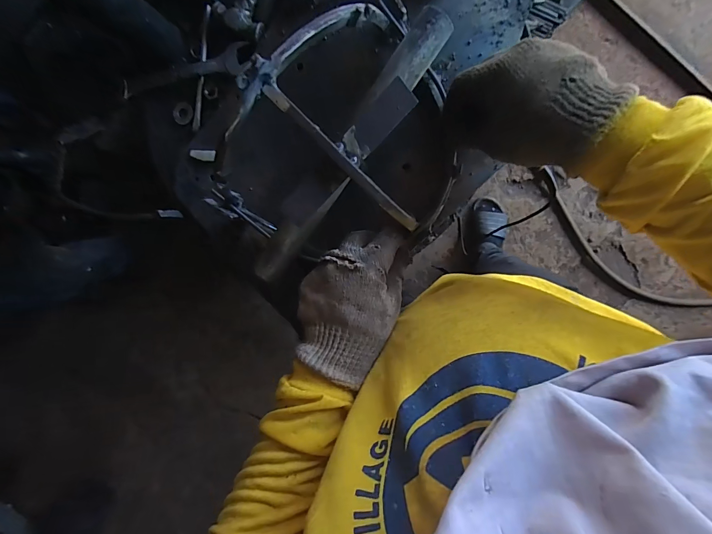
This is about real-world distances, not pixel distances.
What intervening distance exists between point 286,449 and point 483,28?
1.404ft

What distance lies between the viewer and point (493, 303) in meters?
0.275

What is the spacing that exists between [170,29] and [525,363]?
49.8 centimetres

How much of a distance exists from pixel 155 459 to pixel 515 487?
1.849m

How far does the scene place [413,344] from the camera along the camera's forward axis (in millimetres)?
281

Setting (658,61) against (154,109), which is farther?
(658,61)

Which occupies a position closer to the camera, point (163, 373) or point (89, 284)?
point (89, 284)

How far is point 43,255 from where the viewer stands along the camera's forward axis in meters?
1.264

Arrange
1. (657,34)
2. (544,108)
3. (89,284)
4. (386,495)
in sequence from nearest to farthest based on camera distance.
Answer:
(386,495) → (544,108) → (657,34) → (89,284)

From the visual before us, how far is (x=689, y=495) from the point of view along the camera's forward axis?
133 millimetres

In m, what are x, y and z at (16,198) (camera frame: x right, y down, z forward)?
(-1.141, -0.232, 1.174)

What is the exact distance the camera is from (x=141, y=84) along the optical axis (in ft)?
1.427

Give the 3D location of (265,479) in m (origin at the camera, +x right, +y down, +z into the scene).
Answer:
(-0.072, 0.170, 0.278)

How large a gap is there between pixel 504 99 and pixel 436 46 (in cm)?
8.6

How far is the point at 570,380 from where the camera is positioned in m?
0.184

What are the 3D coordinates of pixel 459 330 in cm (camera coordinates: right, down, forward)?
(7.7, 4.8, 26.1)

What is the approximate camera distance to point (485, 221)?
1.109m

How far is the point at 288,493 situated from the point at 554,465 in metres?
0.204

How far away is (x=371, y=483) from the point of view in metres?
0.206

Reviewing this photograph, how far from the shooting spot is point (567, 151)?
252mm

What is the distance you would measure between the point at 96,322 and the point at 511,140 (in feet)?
5.241

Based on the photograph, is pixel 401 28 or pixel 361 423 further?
pixel 401 28

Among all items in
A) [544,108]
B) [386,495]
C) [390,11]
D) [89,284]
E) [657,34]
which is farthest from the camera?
[89,284]
